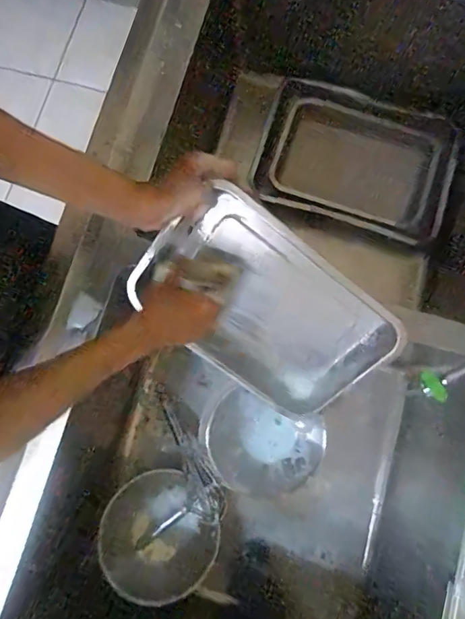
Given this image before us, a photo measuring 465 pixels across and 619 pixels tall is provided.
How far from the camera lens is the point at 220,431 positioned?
2.666 feet

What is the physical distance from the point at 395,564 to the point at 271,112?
0.910 meters

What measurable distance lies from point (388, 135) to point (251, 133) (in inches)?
11.48

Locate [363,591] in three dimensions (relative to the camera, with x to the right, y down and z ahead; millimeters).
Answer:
(225, 477, 761)

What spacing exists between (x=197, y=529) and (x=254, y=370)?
0.388m

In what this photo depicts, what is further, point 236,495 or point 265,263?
point 236,495

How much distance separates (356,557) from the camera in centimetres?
79.3

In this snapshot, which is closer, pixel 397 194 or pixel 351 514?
pixel 351 514

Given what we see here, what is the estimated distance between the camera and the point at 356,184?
98.5cm

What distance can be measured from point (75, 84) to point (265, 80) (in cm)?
98.5

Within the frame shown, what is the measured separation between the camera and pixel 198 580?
0.761 metres

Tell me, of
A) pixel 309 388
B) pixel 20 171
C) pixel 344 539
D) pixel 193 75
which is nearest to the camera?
pixel 20 171

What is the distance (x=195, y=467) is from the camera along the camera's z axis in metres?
0.797

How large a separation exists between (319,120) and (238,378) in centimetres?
63.9

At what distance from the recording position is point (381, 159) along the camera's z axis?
92.9 cm

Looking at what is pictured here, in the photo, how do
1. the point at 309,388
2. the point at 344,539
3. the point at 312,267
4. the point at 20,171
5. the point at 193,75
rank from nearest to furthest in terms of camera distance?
1. the point at 20,171
2. the point at 312,267
3. the point at 309,388
4. the point at 344,539
5. the point at 193,75

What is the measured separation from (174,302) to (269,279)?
0.438ft

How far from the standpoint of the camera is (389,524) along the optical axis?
799 mm

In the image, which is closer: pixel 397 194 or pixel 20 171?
pixel 20 171

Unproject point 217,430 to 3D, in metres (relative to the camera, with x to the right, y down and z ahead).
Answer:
(-0.025, 0.217, 0.813)

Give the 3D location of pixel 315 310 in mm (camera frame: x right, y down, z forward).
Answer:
(109, 0, 575)

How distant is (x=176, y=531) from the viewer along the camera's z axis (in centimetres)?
82.8

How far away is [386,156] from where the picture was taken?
920mm
